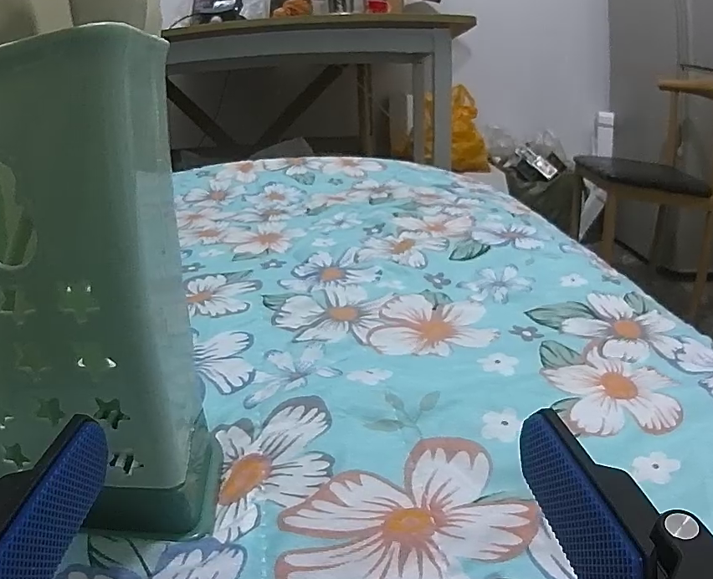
The range from the camera to pixel <544, 288> is 28.9 centimeters.
Of pixel <100, 512> and the open counter near <470, 315>, the one in front from the camera's view is pixel <100, 512>.
The range from the camera to pixel <180, 478> is 13.0 centimeters.
In camera coordinates, pixel <205, 93> has a depth of 174.0 centimeters.
Looking at pixel <244, 411> and pixel <449, 65>, the camera sits closer to pixel <244, 411>.
From the lens, pixel <77, 563> is about 11.3 centimeters away.
